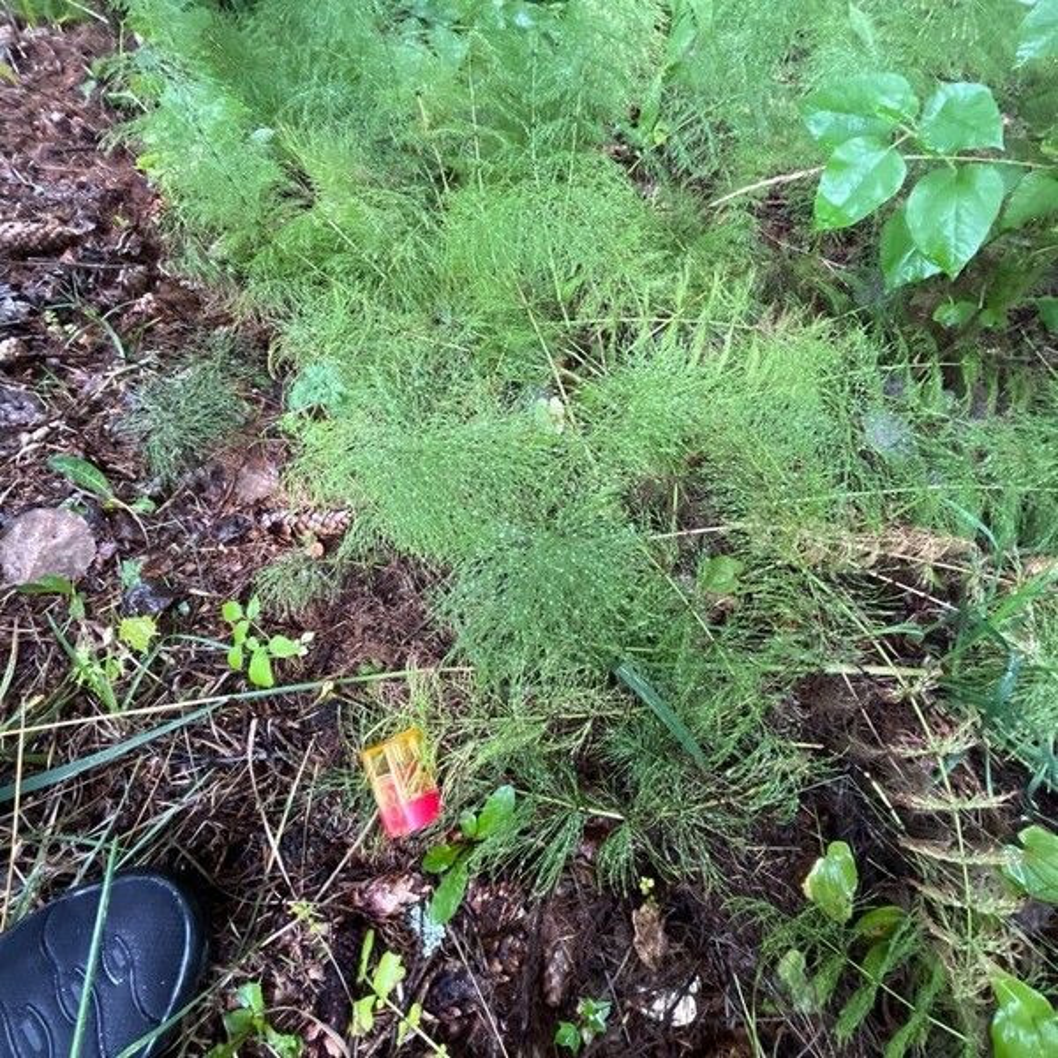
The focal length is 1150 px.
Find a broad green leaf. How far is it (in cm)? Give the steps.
Position in the image: (859, 108)
Endpoints: (804, 119), (916, 97)
Size in pixels = √((916 - 804)² + (119 - 97)²) = 114 px
Actual size ≈ 6.2 cm
Distance from the camera = focal length · actual size / size in pixels = 1150 · 6.2 / 114 = 62.5 cm
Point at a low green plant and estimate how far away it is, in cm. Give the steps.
Position in the image: (189, 409)
Endpoints: (147, 462), (237, 353)
Size in pixels = √((237 - 147)² + (462 - 353)²) = 141 px
Actual size ≈ 10.4 cm
Distance from the camera = focal length · actual size / size in pixels = 1150 · 10.4 / 141 = 84.8 cm
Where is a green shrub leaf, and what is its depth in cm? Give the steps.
Position in the image: (954, 214)
Endpoints: (930, 260), (981, 166)
Size in pixels = √((981 - 930)² + (260 - 166)²) = 107 px
Actual size ≈ 5.7 cm
Distance from the camera = focal length · actual size / size in pixels = 1150 · 5.7 / 107 = 61.3 cm
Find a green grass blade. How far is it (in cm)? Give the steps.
Position in the image: (660, 711)
Endpoints: (621, 662), (707, 769)
Size in pixels = √((707 - 621)² + (769 - 662)²) = 137 px
Actual size ≈ 8.4 cm
Distance from the camera = focal length · actual size / size in pixels = 1150 · 8.4 / 137 = 70.5 cm
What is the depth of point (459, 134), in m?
0.885
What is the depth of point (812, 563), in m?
0.745
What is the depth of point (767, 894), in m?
0.691
